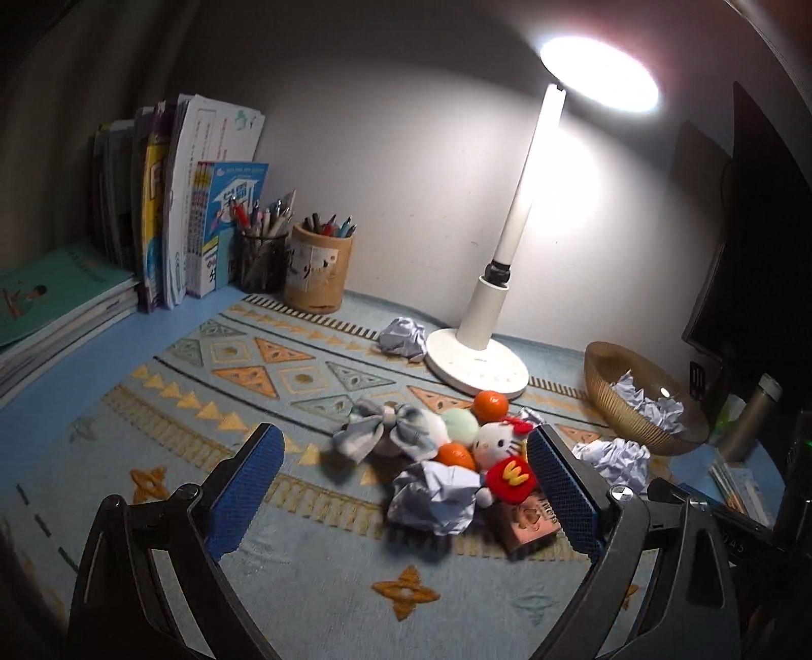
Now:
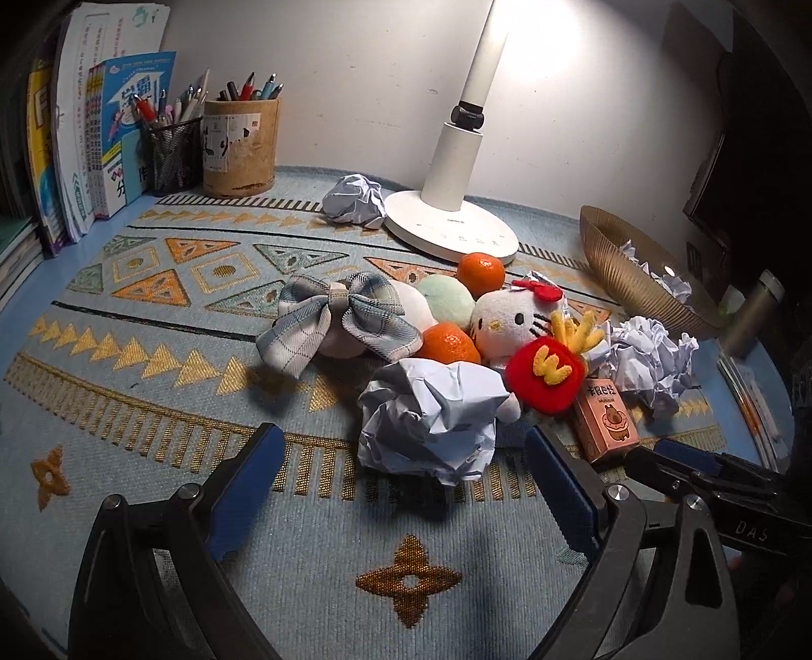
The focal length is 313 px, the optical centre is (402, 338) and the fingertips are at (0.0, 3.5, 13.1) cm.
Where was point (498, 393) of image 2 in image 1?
[475, 485]
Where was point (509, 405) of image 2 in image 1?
[483, 494]
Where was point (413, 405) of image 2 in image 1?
[424, 485]
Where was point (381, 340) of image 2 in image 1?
[412, 449]
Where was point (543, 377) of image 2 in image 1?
[508, 480]
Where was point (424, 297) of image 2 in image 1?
[444, 423]
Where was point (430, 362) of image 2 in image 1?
[439, 464]
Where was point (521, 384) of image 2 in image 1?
[494, 483]
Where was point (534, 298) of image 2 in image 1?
[513, 430]
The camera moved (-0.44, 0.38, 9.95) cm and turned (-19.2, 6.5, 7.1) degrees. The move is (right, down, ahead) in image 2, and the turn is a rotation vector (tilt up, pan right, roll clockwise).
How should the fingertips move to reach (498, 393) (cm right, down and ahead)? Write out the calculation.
Match in image 1: (475, 485)
Lens distortion: too large to triangulate
Depth: about 11.2 cm
Right of the camera: about 3.6 cm
Down from the camera: about 2.0 cm
From the fingertips = (right, down, depth) - fingertips = (3.6, 2.0, 11.2) - (0.0, 3.5, 13.1) = (3.6, -1.5, -1.9) cm
Between the fingers? no
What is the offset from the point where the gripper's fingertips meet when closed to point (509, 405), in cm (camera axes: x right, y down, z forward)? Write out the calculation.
Match in image 1: (483, 494)
Lens distortion: too large to triangulate
Depth: about 13.6 cm
Right of the camera: about 5.0 cm
Down from the camera: about 3.1 cm
From the fingertips = (right, down, depth) - fingertips = (5.0, 3.1, 13.6) - (0.0, 3.5, 13.1) = (5.0, -0.4, 0.5) cm
Between the fingers? maybe
